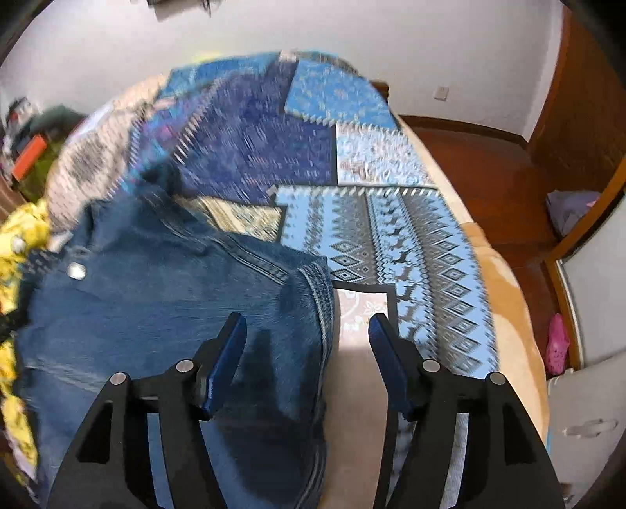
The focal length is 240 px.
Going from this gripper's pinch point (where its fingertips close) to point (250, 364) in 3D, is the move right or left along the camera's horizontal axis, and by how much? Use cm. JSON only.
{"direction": "left", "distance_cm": 3.3}

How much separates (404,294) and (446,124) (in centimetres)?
155.5

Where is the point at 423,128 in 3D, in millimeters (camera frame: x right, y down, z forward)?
(734, -804, 1209)

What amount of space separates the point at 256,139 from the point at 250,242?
189 millimetres

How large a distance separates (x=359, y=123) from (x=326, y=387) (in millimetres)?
369

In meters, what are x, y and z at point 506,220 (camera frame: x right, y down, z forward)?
(0.944, -0.180, 0.830)

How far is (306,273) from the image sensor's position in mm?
149

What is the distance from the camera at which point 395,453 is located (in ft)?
0.347

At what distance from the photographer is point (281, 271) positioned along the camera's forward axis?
167mm

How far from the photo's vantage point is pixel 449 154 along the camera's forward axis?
107.2 centimetres

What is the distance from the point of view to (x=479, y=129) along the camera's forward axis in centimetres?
114.4

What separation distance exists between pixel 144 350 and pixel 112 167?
0.403 meters

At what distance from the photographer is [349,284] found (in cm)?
17.9

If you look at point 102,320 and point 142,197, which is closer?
point 102,320

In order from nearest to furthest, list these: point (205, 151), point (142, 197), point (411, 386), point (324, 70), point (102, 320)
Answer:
point (411, 386), point (102, 320), point (142, 197), point (205, 151), point (324, 70)

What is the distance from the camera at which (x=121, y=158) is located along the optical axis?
33.2 cm

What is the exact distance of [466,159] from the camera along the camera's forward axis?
1.050m

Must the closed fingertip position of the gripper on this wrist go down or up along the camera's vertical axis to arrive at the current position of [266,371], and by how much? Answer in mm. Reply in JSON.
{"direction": "down", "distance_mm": 27}

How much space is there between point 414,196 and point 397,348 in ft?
0.663

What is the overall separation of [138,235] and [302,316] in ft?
0.475

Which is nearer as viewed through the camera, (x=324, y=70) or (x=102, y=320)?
(x=102, y=320)

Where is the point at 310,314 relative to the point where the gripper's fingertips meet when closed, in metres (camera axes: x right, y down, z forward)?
(0.002, -0.004, 0.007)

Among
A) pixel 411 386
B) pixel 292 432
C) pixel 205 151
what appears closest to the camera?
pixel 411 386

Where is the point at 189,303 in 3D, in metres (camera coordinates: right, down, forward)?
(-0.079, 0.031, 0.150)

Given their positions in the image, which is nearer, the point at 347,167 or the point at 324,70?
the point at 347,167

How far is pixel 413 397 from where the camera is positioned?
0.063m

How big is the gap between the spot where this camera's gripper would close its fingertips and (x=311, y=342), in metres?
0.011
